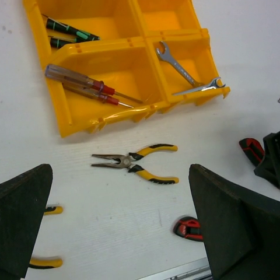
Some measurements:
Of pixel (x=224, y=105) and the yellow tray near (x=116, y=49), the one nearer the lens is the yellow tray near (x=116, y=49).
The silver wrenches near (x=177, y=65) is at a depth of 0.425 meters.
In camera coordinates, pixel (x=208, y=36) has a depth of 0.442 meters.
